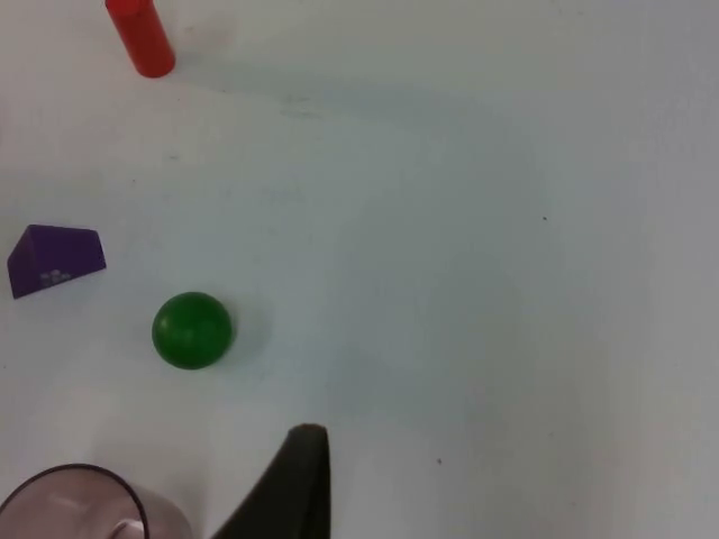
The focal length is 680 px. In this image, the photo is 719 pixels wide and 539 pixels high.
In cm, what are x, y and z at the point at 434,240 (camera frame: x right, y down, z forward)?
(4.9, -3.1, 44.2)

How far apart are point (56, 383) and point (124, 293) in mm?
66

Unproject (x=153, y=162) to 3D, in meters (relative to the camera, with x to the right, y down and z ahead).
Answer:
(-0.140, -0.087, 0.471)

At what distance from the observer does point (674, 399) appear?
15.65 inches

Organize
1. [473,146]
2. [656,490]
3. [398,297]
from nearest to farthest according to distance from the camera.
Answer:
1. [656,490]
2. [398,297]
3. [473,146]

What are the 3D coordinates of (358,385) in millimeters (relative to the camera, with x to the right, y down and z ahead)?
(0, 57, 403)

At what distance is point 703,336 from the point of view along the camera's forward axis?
41.3 cm

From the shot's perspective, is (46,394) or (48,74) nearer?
(46,394)

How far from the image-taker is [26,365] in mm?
412

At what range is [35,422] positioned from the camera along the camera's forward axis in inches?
15.64

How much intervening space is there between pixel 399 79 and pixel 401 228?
0.12 metres

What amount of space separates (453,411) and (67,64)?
1.226 ft

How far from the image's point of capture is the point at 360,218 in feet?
1.48

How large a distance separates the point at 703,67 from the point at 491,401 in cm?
30.1

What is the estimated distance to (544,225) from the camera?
0.45 m

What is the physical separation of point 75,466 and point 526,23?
0.43 meters

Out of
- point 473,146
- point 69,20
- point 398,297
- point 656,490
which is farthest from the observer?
point 69,20

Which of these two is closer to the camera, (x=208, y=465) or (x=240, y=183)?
(x=208, y=465)

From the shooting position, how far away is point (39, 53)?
0.51 metres

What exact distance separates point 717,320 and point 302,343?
25.1cm

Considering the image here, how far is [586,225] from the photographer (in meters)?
0.45

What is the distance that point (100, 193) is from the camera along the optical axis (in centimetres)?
46.1

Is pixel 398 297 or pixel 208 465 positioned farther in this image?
pixel 398 297
